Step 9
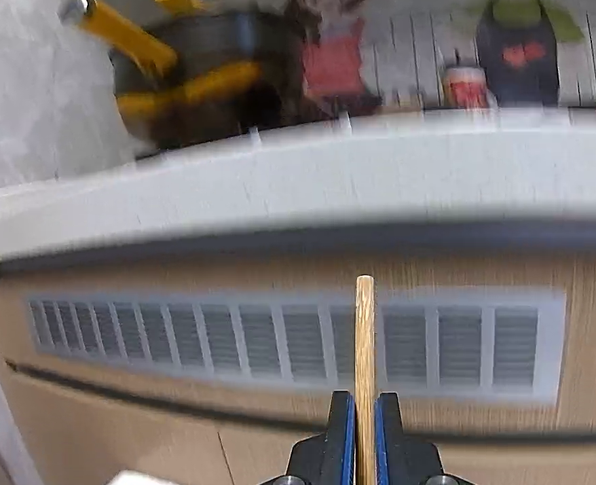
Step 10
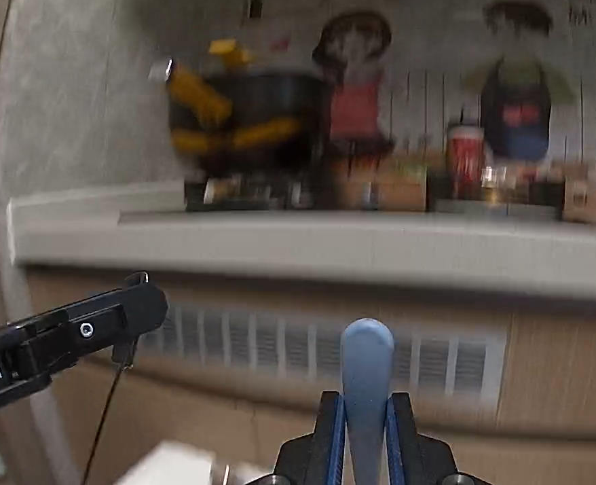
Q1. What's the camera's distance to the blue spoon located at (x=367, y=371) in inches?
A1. 4.3 inches.

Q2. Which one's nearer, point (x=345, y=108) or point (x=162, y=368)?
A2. Point (x=162, y=368).

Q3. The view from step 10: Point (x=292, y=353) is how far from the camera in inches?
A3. 17.7 inches.

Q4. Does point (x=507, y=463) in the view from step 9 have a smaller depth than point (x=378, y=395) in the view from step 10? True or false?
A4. False.

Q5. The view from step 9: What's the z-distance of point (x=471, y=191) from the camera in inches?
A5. 8.4 inches.

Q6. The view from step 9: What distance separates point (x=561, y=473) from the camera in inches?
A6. 9.1 inches.

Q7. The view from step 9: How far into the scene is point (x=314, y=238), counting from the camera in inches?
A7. 11.2 inches.

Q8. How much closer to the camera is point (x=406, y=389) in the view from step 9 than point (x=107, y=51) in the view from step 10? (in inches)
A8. 21.0 inches.

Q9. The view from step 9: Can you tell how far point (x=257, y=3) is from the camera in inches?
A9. 33.9 inches.

